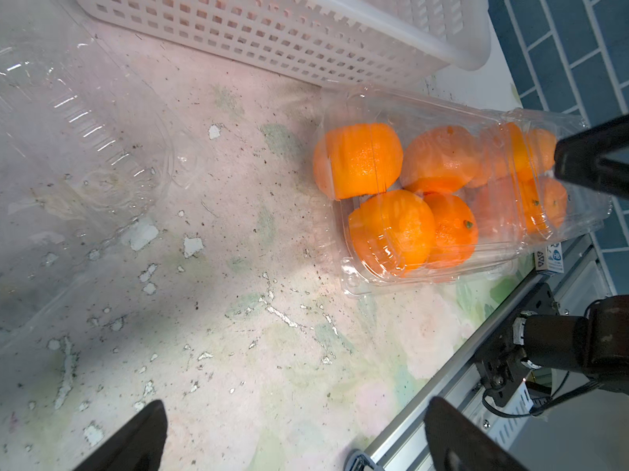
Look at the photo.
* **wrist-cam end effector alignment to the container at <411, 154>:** Right by 101 millimeters, up by 54 millimeters
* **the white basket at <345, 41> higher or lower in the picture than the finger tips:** Higher
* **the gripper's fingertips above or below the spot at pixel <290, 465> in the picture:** Above
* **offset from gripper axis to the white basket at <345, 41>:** Right by 39 millimeters, up by 132 millimeters
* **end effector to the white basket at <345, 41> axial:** 192 millimeters
